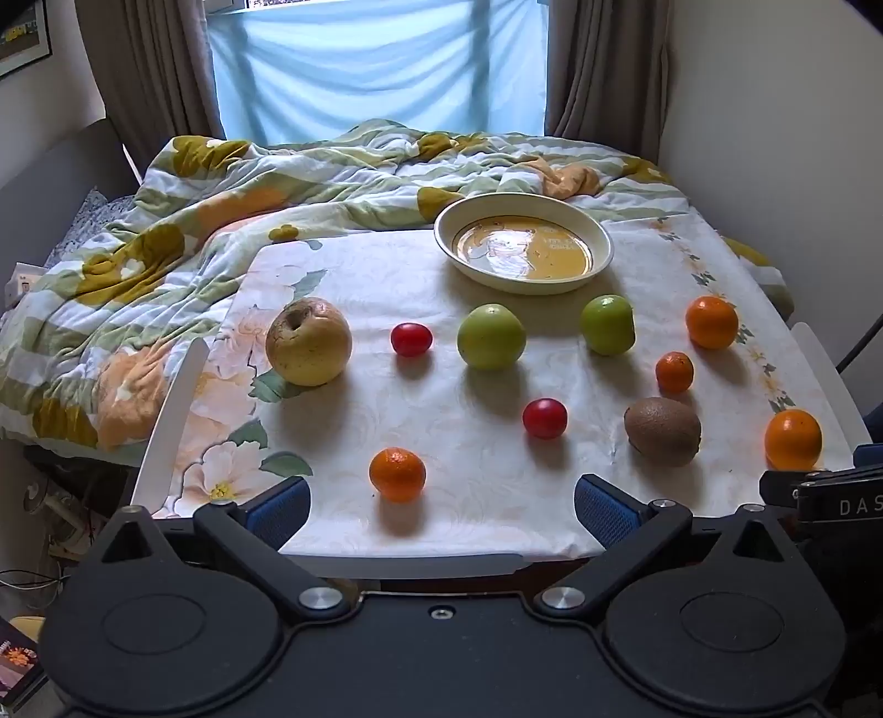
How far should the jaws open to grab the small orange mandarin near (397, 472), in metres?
Around 0.037 metres, I'd say.
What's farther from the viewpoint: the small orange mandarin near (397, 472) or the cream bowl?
the cream bowl
